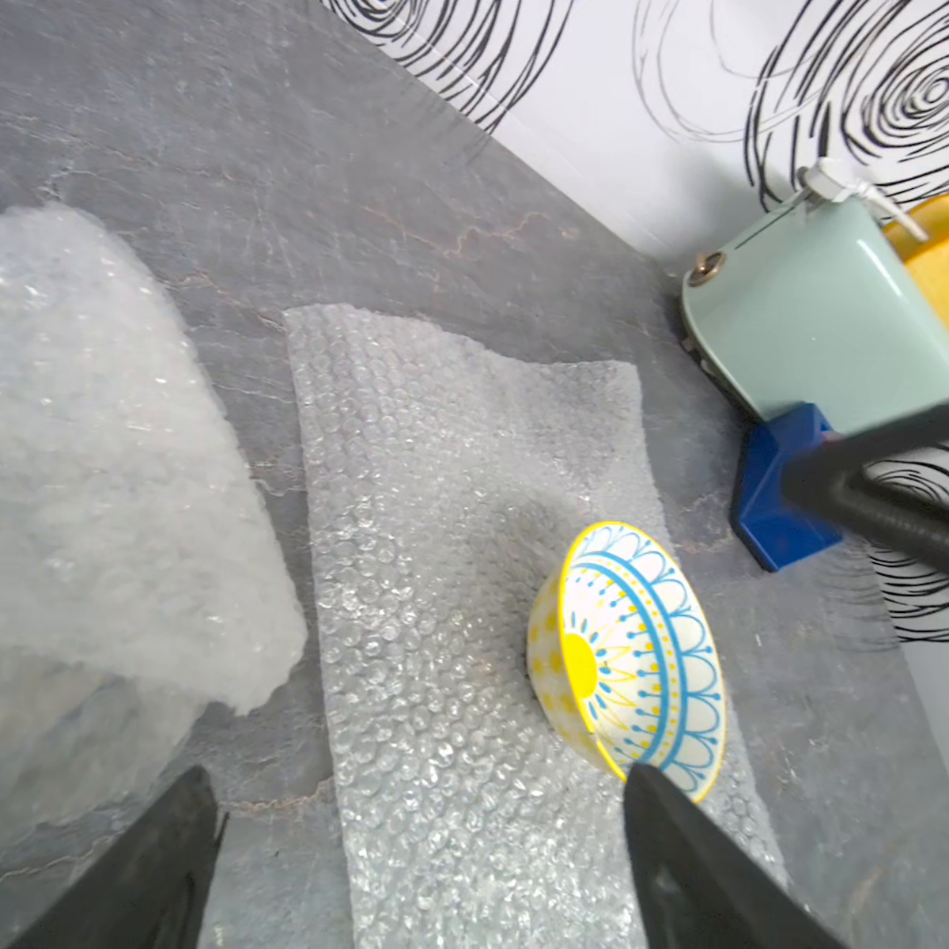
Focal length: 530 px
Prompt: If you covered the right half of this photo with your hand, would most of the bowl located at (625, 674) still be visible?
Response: no

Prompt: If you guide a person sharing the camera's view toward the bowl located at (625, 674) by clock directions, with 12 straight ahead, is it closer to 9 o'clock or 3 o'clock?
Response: 3 o'clock

